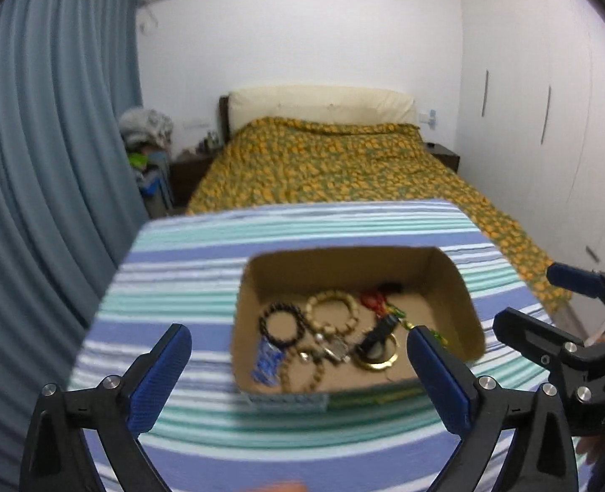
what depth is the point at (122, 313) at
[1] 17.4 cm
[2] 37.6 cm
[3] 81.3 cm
2
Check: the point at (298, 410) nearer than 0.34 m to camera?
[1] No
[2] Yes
2
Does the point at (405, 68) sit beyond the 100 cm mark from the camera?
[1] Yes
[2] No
1
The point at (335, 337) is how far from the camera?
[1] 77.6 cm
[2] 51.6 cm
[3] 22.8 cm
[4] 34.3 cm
4
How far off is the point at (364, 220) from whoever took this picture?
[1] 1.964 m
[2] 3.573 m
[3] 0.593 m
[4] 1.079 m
3
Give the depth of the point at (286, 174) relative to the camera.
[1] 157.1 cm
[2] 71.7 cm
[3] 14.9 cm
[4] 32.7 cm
1
